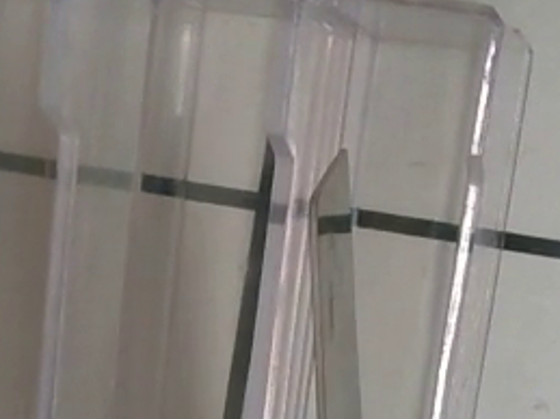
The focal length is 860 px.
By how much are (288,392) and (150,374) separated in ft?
0.100

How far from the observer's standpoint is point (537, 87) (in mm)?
179

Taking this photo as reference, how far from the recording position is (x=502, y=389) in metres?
0.187

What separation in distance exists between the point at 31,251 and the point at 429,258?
0.085m

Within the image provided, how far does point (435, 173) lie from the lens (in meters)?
0.181

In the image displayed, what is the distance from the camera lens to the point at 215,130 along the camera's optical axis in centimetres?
18.1

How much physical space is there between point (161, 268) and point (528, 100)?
8.6 centimetres

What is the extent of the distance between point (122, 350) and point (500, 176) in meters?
0.090

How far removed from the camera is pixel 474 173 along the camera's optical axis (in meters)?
0.181

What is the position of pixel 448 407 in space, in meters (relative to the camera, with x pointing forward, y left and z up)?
(0.187, -0.037, -0.044)

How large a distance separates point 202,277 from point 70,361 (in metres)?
0.034

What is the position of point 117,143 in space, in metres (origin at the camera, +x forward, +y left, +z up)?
(0.181, 0.034, 0.014)

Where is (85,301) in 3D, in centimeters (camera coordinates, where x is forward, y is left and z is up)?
(18.5, 4.2, -2.0)

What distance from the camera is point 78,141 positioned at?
181 millimetres

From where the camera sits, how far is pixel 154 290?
0.185 meters

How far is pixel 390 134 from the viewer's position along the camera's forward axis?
180 mm

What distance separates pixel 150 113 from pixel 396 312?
0.221ft

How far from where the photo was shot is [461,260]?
0.600ft
